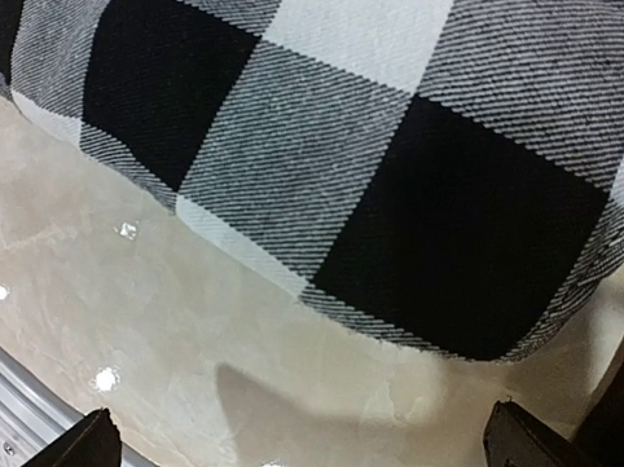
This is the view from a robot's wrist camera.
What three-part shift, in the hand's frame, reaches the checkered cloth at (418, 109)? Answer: 20 millimeters to the right / 72 millimeters up / 13 millimeters forward
